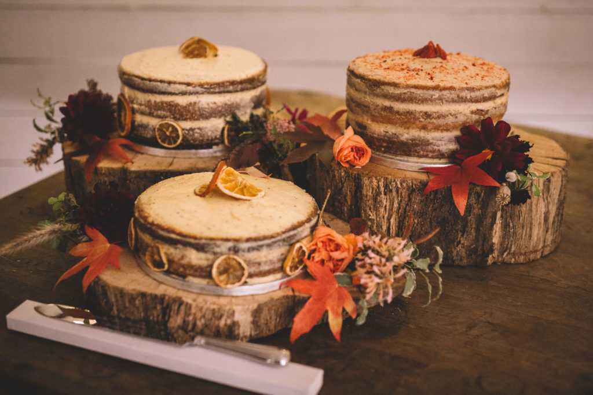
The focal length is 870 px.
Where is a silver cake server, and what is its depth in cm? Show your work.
Location: (200, 341)
Opposite edges: (34, 307), (289, 359)
Size in pixels = √((289 − 34)² + (359 − 307)²) = 260 px
Real size ≈ 28.4 cm
Distance = focal length × real size / size in pixels = 870 × 28.4 / 260 = 95.0 cm
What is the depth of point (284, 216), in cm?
102.1
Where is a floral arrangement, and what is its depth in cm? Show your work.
Location: (357, 273)
Opposite edges: (295, 316), (438, 247)
Size in pixels = √((438 − 295)² + (316 − 247)²) = 159 px
Real size ≈ 18.6 cm
Distance = focal length × real size / size in pixels = 870 × 18.6 / 159 = 101.8 cm
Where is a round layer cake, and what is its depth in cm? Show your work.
Location: (221, 227)
Opposite edges: (132, 229), (315, 224)
Size in pixels = √((315 − 132)² + (229 − 224)²) = 183 px
Real size ≈ 21.1 cm
Distance = focal length × real size / size in pixels = 870 × 21.1 / 183 = 100.3 cm
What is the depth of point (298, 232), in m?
1.014
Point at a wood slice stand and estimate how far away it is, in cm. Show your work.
Location: (189, 307)
Opposite edges: (89, 301), (399, 294)
Size in pixels = √((399 − 89)² + (301 − 294)²) = 310 px
Real size ≈ 35.4 cm
Distance = focal length × real size / size in pixels = 870 × 35.4 / 310 = 99.3 cm
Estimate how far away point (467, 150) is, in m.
1.152
